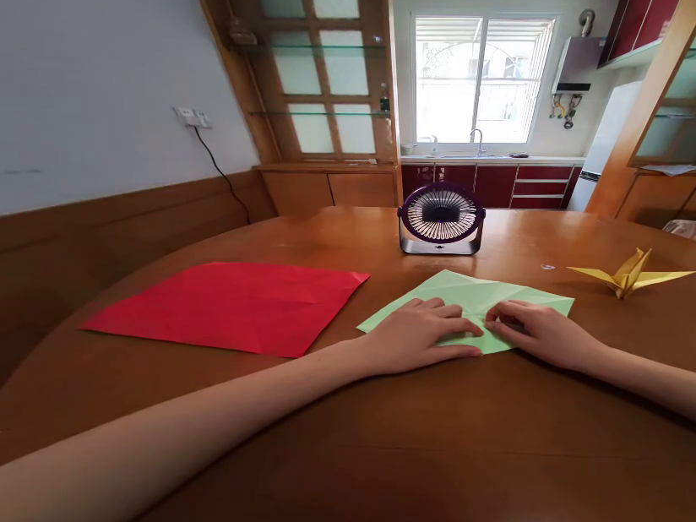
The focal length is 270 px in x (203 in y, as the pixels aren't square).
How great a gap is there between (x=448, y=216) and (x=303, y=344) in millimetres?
378

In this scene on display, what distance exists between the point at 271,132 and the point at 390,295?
2.001 m

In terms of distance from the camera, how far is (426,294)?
1.247 feet

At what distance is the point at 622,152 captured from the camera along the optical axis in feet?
4.273

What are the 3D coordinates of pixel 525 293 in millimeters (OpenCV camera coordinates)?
(248, 61, 329)

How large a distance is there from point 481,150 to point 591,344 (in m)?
3.415

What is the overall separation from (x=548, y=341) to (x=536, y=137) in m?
3.747

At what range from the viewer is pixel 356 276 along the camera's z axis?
457 mm

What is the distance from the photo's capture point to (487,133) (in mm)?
2872

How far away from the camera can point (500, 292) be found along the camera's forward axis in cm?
34.6

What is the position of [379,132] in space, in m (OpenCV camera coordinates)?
(0.210, -1.096, 1.784)

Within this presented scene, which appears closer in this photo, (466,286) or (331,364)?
(331,364)

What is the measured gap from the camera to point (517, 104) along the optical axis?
10.219 feet

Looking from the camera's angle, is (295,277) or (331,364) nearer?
(331,364)

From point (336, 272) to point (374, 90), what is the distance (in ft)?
5.620

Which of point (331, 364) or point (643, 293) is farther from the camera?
point (643, 293)

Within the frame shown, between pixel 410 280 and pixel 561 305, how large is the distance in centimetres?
23.0

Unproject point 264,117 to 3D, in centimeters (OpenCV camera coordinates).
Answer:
(-46.5, -114.5, 188.9)

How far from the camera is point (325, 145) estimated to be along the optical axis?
1963 mm

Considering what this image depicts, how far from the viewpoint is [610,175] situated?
55.73 inches

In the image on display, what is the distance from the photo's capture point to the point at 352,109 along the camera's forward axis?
1.779 meters
